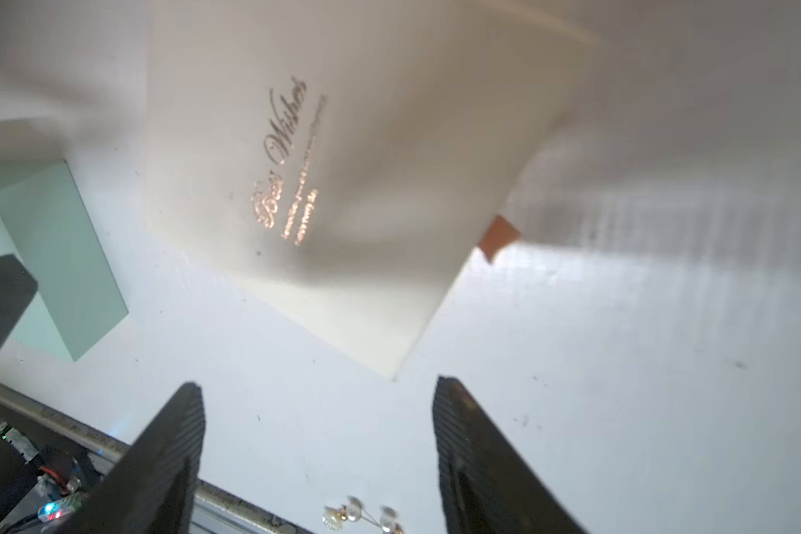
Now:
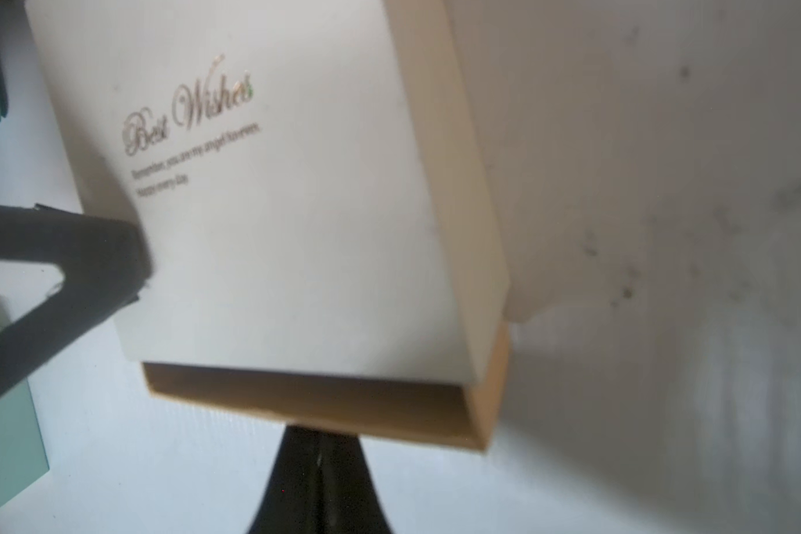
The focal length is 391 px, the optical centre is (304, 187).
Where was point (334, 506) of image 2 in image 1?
on the gripper
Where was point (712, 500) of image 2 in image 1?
out of view
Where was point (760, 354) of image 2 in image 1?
out of view
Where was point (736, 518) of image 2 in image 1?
out of view
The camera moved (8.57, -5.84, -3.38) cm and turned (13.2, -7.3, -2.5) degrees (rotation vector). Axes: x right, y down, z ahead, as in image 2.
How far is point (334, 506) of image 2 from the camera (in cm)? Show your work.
In image 1: it moves with the camera, so can't triangulate
Depth by eye ~ 6.3 cm
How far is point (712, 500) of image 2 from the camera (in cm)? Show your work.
In image 1: out of view, so can't triangulate
Depth by eye ~ 6.8 cm
